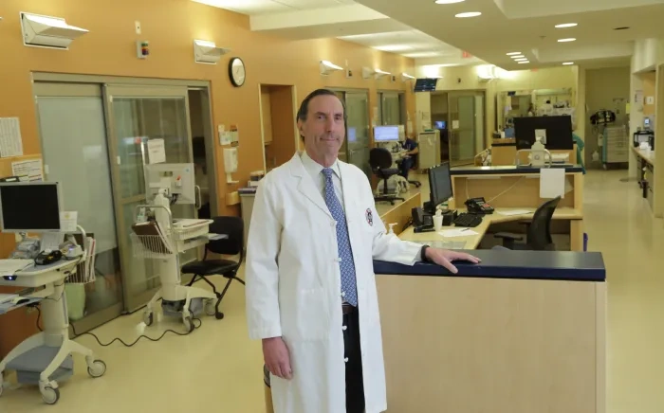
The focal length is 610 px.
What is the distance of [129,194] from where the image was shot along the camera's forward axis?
18.6 feet

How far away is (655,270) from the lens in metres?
6.00

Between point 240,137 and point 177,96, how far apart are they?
51.1 inches

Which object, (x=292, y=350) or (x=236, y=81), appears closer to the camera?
(x=292, y=350)

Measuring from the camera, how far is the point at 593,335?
7.19 ft

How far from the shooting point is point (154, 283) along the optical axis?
602 cm

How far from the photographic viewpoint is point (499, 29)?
21.0 feet

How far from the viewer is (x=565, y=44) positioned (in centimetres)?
896

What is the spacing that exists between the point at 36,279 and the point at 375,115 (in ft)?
30.2

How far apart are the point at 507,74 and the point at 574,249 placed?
43.7ft

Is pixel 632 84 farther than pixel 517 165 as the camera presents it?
Yes

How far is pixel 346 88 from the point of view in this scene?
10836 millimetres

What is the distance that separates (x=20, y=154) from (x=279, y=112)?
4867mm

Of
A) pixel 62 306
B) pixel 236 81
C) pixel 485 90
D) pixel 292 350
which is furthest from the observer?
pixel 485 90

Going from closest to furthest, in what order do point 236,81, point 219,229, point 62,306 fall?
point 62,306 < point 219,229 < point 236,81

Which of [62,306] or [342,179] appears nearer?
[342,179]

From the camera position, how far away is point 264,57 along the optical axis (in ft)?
25.9

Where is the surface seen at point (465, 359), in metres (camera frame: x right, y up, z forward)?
(0.52, -0.60, 2.39)

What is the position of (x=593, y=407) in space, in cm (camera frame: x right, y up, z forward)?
(96, -74, 223)

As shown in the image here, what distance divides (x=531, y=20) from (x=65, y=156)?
4.40m

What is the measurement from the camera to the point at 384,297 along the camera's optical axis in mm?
2482

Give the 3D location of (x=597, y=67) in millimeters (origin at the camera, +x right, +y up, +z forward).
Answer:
(6789, 3558, 15578)

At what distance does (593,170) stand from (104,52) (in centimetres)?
1275
